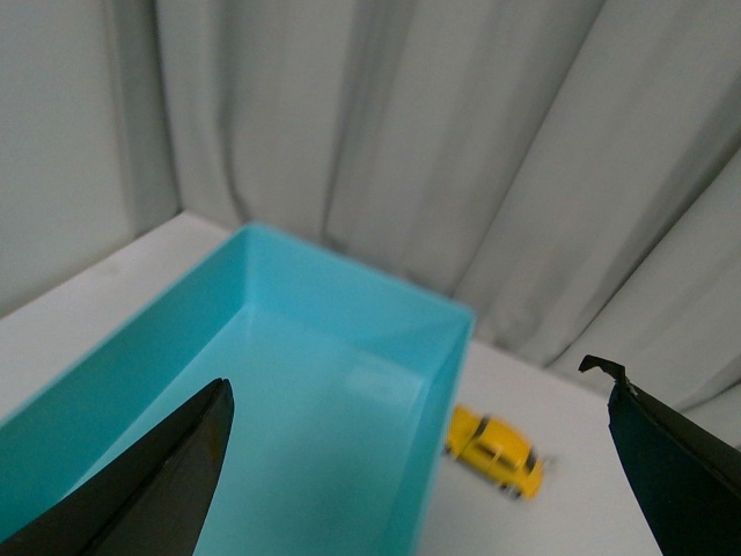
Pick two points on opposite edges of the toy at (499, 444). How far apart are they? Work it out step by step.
Physical size ≈ 4.9 cm
Edges: (481, 474), (511, 426)
Size in pixels = √((511 - 481)² + (474 - 426)²) = 57 px
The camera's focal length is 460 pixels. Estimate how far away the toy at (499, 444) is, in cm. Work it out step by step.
Depth = focal length × physical size / size in pixels = 460 × 4.9 / 57 = 39.5 cm
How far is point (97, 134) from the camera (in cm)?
44.5
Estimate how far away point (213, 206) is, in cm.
58.4
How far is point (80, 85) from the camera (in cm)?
40.6
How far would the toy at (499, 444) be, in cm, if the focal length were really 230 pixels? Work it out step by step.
Depth = focal length × physical size / size in pixels = 230 × 4.9 / 57 = 19.8 cm
